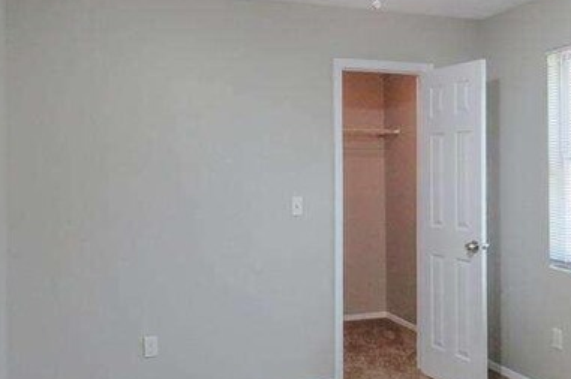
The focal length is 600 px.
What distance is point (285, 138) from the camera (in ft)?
12.5

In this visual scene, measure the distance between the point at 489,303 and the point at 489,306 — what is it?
0.02 meters

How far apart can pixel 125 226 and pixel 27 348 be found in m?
0.81

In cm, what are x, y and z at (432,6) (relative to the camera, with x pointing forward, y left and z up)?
(383, -97, 120)

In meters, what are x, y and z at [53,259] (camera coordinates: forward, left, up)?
(3.44, 1.27, -0.38)

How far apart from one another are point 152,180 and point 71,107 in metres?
0.60

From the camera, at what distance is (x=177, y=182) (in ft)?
11.8

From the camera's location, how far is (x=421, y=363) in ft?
13.4

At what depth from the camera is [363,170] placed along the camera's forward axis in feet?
18.1

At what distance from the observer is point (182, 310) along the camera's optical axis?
3642 millimetres

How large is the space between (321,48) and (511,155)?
1442 mm

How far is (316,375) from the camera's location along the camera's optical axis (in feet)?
12.8

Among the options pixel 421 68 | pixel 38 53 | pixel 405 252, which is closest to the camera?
pixel 38 53

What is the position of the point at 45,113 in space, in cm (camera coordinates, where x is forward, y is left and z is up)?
(340, 131, 43)

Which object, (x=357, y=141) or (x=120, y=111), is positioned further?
(x=357, y=141)

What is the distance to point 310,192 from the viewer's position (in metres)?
3.85

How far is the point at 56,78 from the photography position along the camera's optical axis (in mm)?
3406

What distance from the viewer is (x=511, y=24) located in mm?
3858

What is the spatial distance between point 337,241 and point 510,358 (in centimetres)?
139

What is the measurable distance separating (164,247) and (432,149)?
1835 mm

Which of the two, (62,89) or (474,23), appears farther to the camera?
(474,23)

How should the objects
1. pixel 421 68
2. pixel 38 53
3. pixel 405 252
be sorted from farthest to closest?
pixel 405 252
pixel 421 68
pixel 38 53

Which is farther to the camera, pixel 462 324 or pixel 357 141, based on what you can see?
pixel 357 141
